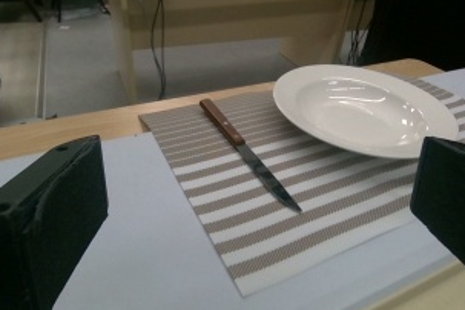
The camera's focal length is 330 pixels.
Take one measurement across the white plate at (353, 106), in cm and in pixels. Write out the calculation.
Real span: about 21.0 cm
Opposite edges: (273, 88), (456, 134)
Apparent span = sqrt((456 - 273)^2 + (134 - 88)^2) = 189 px
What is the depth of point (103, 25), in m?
2.688
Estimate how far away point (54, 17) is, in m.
2.809
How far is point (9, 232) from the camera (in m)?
0.058
